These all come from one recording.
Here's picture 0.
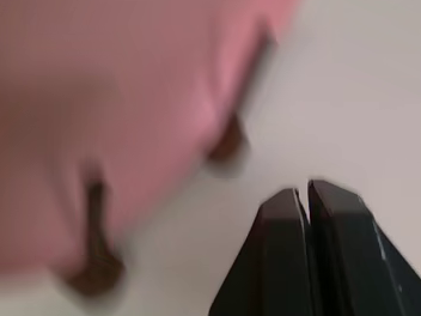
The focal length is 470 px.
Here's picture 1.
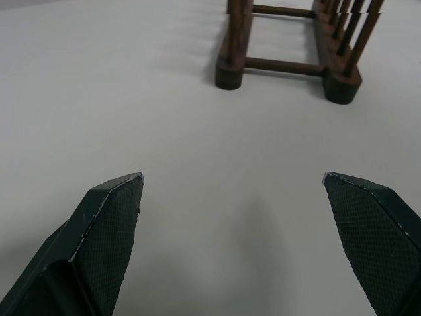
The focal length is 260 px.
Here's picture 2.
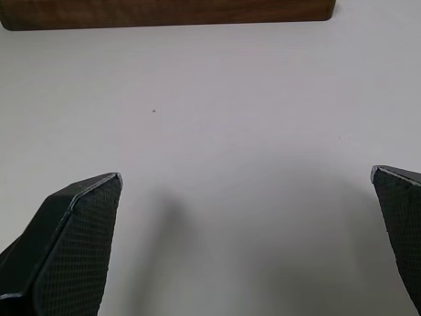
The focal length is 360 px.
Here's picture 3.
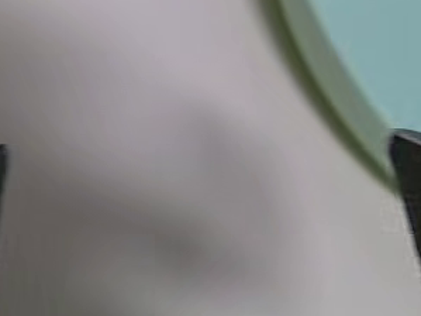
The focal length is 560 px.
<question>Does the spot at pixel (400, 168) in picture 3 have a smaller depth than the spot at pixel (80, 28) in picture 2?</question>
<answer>yep</answer>
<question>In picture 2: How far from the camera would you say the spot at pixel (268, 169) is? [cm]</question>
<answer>13.9</answer>
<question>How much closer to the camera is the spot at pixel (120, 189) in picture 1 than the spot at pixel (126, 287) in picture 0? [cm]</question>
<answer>14.2</answer>
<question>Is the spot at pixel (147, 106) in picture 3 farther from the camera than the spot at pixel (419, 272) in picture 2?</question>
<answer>yep</answer>
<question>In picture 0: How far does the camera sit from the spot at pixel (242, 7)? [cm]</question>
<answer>23.7</answer>
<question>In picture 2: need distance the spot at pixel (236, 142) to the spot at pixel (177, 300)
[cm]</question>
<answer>6.7</answer>
